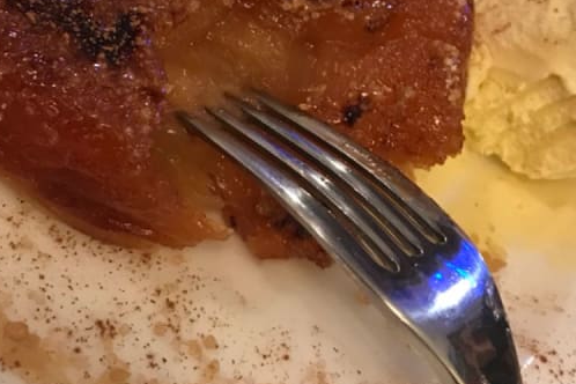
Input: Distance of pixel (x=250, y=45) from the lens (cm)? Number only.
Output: 26
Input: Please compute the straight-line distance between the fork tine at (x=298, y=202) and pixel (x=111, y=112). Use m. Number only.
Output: 0.04
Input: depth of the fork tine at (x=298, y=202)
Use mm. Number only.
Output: 236
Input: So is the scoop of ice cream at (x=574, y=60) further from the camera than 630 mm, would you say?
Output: No.
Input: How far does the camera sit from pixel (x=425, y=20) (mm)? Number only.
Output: 274
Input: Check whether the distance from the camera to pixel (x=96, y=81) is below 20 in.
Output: Yes.
